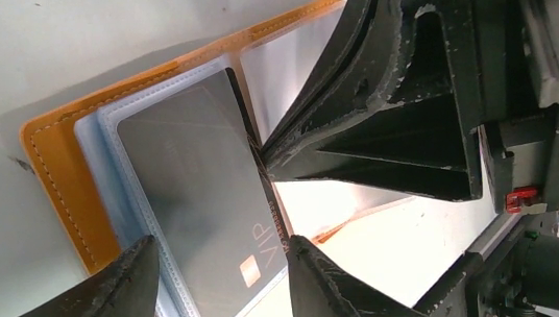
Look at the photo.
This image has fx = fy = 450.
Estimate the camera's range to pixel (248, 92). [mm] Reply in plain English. Pixel (248, 92) has a depth from the camera of 179 millimeters.
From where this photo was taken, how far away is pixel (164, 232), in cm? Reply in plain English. The camera sees pixel (164, 232) at a depth of 14.7 centimeters.
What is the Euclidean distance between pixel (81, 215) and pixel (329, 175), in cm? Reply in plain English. Pixel (81, 215) and pixel (329, 175) sit about 9.4 centimeters from each other.
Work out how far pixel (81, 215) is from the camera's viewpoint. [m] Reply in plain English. The camera is separated from pixel (81, 215) by 0.132 meters.
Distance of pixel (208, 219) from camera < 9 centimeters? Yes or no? no
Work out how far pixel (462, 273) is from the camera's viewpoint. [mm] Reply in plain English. Pixel (462, 273) has a depth from the camera of 350 millimeters.
